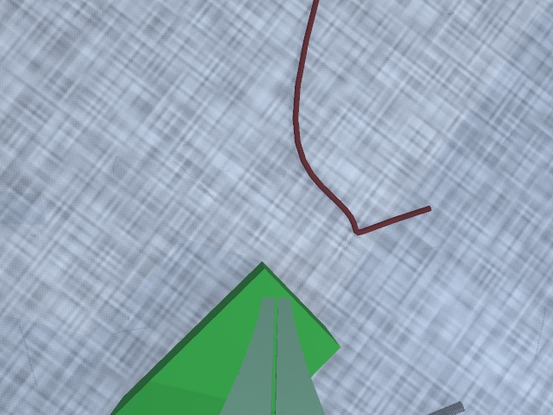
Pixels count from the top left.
I need the actual distance from pixel <33, 186> to the block near <223, 353>, not the on-screen one. (Unit: m) No need to be exact. About 0.15 m
Estimate the real-world distance between pixel <129, 73> and pixel <104, 110>. (Unit: m) No need to be exact. About 0.03 m
The block near <223, 353> is how far from the camera? (Unit: m) No need to be exact. About 0.22 m
how far is pixel <110, 105> from pixel <38, 206> in real life
(Unit: m) No need to be exact. About 0.07 m
Give me the depth of pixel <104, 110>. (Unit: m) No need to be exact. About 0.27 m
Along the viewing direction, how far away is pixel <110, 105>? (Unit: m) No need to be exact. About 0.27 m
Range to pixel <33, 186>? (Unit: m) No need to be exact. About 0.27 m
